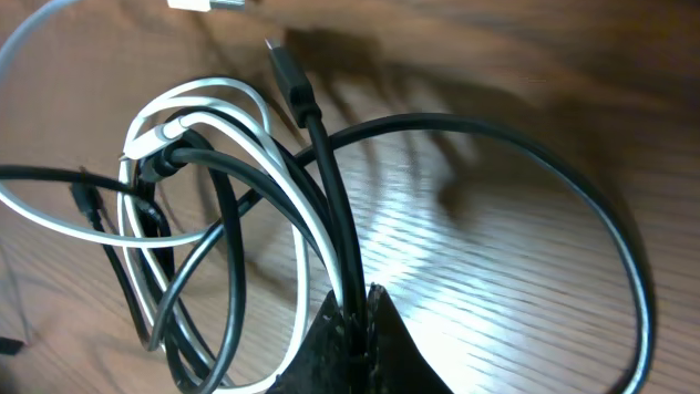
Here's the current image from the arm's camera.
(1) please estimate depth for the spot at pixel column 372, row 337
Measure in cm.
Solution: Around 7.3cm.
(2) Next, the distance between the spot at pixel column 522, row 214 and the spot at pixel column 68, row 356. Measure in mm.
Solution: Around 343mm.
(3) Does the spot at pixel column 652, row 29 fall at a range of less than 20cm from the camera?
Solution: Yes.
